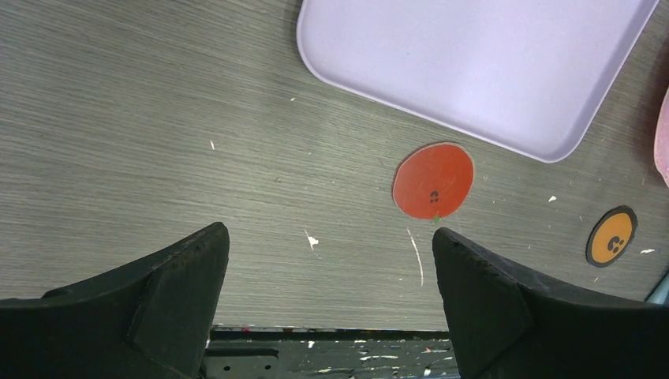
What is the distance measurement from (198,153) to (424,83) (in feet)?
0.622

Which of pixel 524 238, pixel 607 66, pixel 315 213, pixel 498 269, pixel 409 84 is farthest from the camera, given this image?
pixel 524 238

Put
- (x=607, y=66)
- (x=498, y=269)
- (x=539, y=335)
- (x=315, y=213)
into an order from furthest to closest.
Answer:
(x=607, y=66) → (x=315, y=213) → (x=498, y=269) → (x=539, y=335)

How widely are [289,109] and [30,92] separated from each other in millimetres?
164

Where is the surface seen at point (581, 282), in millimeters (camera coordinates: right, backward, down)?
(339, -462, 124)

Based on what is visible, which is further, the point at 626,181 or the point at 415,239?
the point at 626,181

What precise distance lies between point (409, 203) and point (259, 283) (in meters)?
0.159

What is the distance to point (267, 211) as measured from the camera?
28.9cm

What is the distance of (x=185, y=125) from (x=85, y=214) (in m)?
0.099

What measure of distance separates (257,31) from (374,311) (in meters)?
0.291

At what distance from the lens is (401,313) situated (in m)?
0.382

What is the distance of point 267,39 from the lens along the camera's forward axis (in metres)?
0.239

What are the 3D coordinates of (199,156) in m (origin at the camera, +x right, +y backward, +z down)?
(-0.101, -0.256, -0.026)

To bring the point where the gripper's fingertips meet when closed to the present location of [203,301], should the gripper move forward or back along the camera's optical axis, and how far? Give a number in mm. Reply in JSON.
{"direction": "back", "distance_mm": 29}

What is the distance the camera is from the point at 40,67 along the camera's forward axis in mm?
208

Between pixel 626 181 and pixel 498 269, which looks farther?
pixel 626 181

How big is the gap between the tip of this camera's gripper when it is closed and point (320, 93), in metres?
0.149

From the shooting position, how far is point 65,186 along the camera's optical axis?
23.7cm

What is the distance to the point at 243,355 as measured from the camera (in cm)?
33.1

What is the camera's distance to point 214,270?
0.131 m

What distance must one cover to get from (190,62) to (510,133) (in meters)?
0.288

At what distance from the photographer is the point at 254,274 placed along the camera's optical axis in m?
0.308

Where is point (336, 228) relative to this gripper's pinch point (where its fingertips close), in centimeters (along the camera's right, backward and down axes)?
(0.5, -16.5, 1.6)

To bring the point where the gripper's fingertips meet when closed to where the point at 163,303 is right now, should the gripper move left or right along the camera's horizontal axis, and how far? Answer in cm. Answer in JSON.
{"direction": "left", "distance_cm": 4.4}

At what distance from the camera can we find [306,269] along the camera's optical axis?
0.322 meters

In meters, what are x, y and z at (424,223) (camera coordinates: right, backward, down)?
(0.091, -0.343, 0.032)
